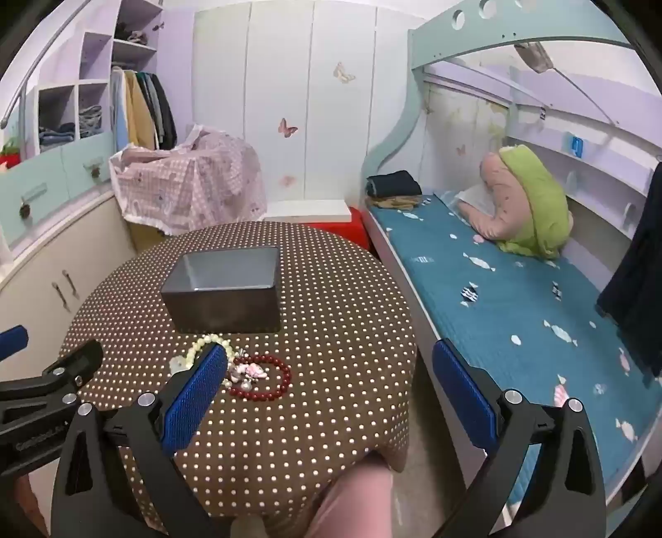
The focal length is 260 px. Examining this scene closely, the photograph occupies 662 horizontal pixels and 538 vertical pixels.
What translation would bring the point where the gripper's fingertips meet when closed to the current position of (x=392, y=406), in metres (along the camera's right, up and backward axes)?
(0.064, -0.093, -0.094)

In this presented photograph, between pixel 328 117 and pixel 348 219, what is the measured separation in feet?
2.261

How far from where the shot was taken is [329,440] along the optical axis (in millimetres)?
194

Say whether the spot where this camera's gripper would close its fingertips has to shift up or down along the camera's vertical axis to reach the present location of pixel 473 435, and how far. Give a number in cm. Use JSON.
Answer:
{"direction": "down", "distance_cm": 1.7}

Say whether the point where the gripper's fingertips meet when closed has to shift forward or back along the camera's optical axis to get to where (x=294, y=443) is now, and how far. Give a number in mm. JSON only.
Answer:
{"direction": "forward", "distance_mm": 62}

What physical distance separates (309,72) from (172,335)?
1.640 meters

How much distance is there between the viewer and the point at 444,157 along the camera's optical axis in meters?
1.574

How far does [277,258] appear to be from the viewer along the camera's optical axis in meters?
0.321

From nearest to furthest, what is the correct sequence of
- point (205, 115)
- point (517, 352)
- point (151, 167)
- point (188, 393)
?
1. point (188, 393)
2. point (517, 352)
3. point (151, 167)
4. point (205, 115)

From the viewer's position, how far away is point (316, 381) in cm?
25.0

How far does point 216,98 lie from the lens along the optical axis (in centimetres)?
124.1

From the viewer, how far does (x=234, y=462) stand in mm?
170

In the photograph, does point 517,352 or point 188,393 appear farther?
point 517,352

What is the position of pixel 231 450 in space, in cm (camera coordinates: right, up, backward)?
(-8.5, -15.8, -17.9)

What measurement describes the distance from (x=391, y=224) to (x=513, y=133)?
135.8 centimetres

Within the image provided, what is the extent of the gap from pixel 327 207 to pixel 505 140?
61.04 inches

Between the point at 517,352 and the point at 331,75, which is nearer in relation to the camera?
the point at 517,352

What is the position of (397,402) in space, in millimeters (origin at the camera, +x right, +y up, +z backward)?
(71, -127, -226)

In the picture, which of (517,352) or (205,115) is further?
(205,115)

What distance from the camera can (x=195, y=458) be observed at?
0.165 m

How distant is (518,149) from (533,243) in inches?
22.24

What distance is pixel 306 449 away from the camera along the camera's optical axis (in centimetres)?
18.7

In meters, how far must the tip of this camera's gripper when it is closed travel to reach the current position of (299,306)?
0.221

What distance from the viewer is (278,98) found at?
1.312m

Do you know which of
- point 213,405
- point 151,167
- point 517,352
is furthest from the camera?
point 151,167

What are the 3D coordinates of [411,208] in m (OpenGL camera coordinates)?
(0.525, 0.408, -1.478)

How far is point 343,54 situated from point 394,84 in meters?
0.388
